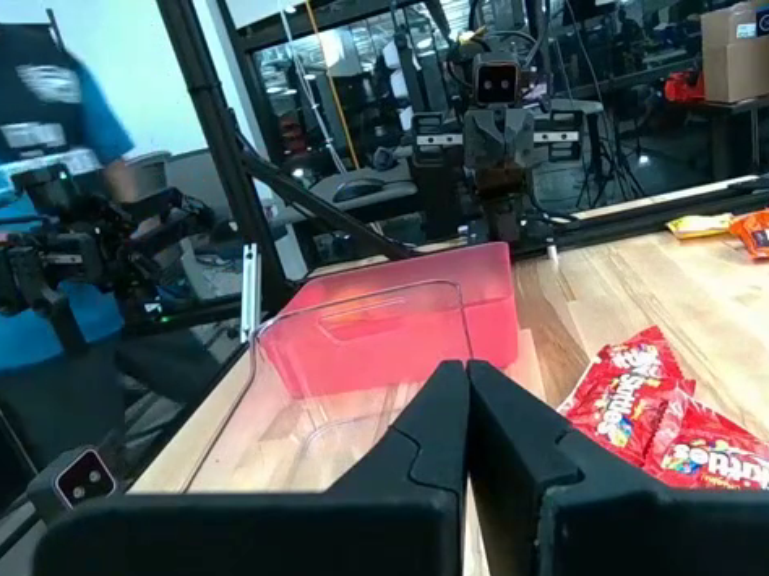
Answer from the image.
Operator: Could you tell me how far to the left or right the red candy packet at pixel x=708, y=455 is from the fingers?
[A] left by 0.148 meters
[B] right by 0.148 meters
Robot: [B] right by 0.148 meters
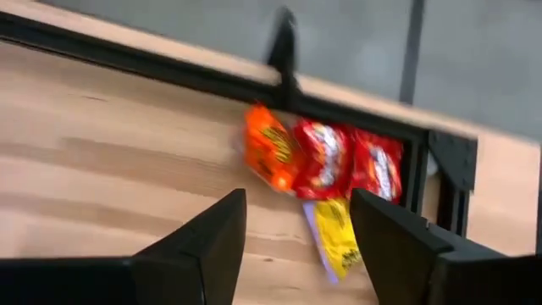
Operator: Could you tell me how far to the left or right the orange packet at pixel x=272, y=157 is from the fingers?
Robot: Left by 0.015 meters
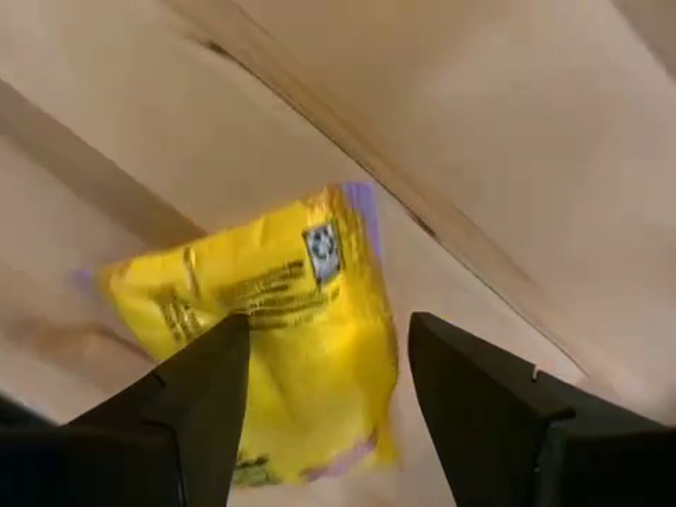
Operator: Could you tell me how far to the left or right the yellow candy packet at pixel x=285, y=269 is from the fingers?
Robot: Left by 0.012 meters
